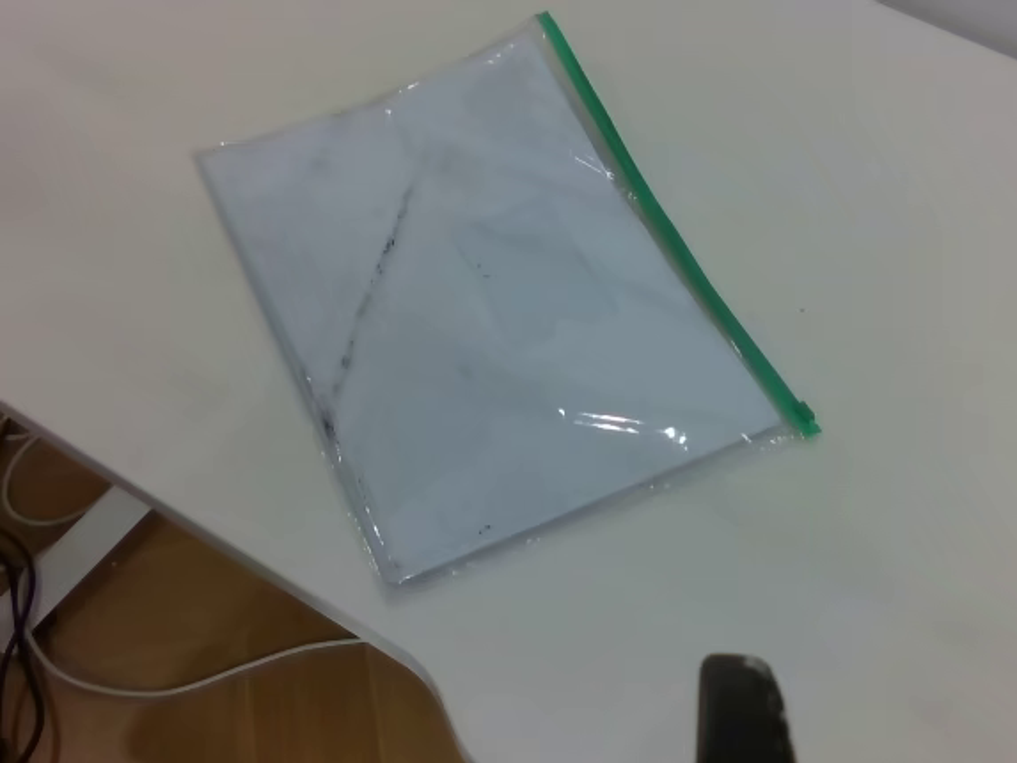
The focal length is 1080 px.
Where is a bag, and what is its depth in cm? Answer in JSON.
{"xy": [497, 320], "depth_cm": 58.9}
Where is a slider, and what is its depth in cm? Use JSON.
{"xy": [804, 423], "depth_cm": 56.3}
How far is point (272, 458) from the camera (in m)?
0.537
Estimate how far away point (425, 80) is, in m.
0.687
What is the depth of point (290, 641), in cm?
132.7
